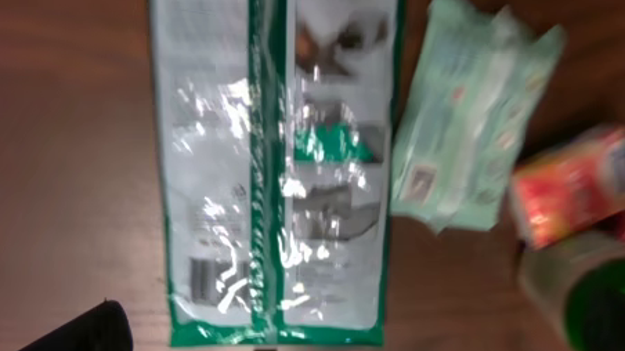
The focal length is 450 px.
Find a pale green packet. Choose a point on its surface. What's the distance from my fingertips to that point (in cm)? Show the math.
Where the fingertips would meet: at (343, 332), depth: about 9.5 cm
Pale green packet: at (484, 68), depth: about 24.6 cm
Forward = object depth - fingertip depth = 24.6 - 9.5 = 15.1 cm
Right of the fingertips: about 7.7 cm
Down from the fingertips: about -8.9 cm
Straight-line distance = sqrt(forward^2 + right^2 + down^2) = sqrt(15.1^2 + 7.7^2 + (-8.9)^2) = 19.1 cm
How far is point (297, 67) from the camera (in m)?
0.238
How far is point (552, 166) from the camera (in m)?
0.269
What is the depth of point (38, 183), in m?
0.256
